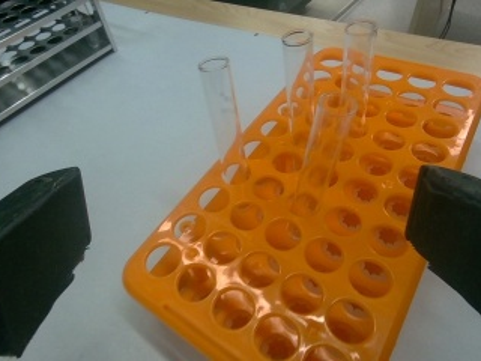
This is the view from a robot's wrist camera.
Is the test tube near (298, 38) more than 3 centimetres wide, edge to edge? no
